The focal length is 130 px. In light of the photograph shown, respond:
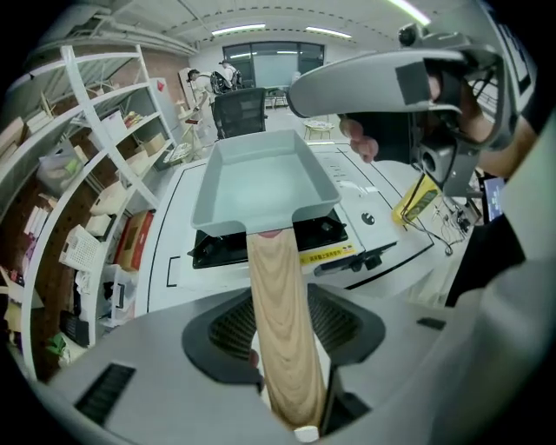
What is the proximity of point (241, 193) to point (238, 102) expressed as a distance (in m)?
1.481

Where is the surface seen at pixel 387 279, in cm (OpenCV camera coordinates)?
(21.2, 11.4, 20.9)

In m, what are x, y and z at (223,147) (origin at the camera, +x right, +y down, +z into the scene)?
(-0.112, -0.148, 0.226)

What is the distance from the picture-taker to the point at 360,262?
0.161 metres

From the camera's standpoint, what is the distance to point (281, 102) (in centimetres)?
388.0

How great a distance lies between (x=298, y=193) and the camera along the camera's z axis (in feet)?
0.618

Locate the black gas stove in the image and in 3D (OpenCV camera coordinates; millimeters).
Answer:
(217,247), at (-88, 35, 172)

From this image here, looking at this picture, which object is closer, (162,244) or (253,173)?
(253,173)

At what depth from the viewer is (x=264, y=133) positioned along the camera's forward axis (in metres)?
0.226

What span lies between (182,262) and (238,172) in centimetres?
17.6

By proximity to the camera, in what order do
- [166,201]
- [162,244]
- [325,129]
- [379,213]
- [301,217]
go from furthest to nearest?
[325,129]
[166,201]
[162,244]
[379,213]
[301,217]

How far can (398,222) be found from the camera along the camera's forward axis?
0.270 meters

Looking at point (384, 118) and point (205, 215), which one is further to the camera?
point (205, 215)

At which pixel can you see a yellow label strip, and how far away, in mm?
(328, 255), 160 mm

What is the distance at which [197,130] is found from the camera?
2.220 metres

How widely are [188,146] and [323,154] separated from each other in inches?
74.48

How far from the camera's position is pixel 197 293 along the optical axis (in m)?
0.210

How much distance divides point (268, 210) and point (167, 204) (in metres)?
0.397

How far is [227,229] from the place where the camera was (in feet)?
0.439
